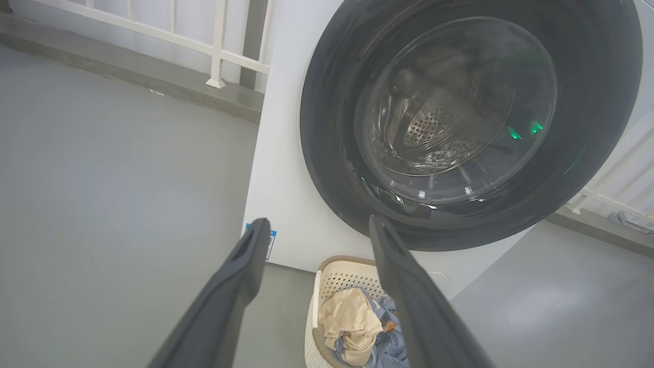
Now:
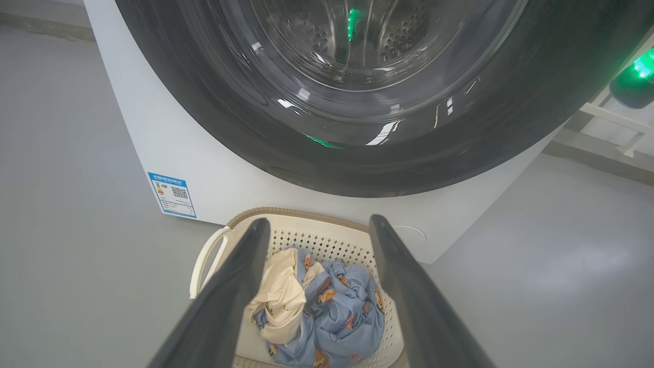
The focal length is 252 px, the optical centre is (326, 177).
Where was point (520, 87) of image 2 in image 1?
[528, 194]
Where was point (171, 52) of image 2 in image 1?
[325, 153]
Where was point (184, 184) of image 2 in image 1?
[274, 234]
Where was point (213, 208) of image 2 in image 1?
[288, 253]
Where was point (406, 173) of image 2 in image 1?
[454, 238]
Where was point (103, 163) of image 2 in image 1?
[169, 205]
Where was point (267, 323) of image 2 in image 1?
[348, 348]
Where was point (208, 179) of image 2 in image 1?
[297, 230]
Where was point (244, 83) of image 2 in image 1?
[361, 173]
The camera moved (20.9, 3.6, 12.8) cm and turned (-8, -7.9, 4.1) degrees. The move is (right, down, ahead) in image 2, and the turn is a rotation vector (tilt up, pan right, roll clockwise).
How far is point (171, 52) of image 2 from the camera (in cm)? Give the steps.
Same point in image 1: (325, 153)
Lens distortion: small
With the camera's turn undone = (325, 153) rotated by (8, 7.9, -4.1) degrees = (357, 115)
Shift in x = 357 - 171 = 186 px
Pixels from centre = 357 - 326 = 31 px
Depth = (focal length × move right - pixels from centre × move ahead) / shift = (252 × 20.9 - 31 × 12.8) / 186 = (5266.8 - 396.8) / 186 = 4870 / 186 = 26.2 cm
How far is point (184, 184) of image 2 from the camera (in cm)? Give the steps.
Same point in image 1: (274, 234)
Lens distortion: small
With the camera's turn undone = (274, 234) rotated by (8, 7.9, -4.1) degrees = (313, 199)
Shift in x = 313 - 184 = 129 px
Pixels from centre = 313 - 326 = -13 px
Depth = (focal length × move right - pixels from centre × move ahead) / shift = (252 × 20.9 - (-13) × 12.8) / 129 = (5266.8 - (-166.4)) / 129 = 5433.2 / 129 = 42.1 cm
